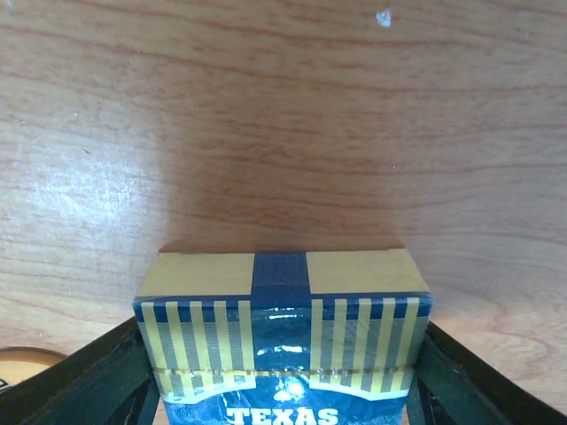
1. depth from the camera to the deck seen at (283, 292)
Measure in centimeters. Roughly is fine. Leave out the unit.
8
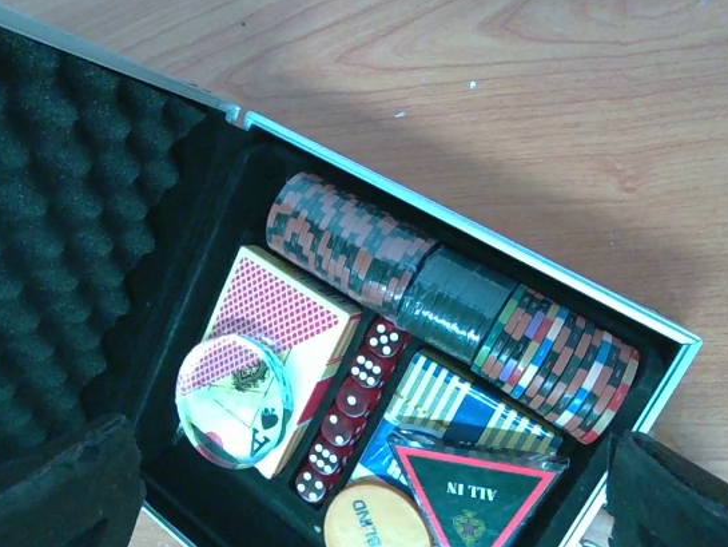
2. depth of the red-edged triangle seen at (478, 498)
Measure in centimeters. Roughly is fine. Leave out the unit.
20
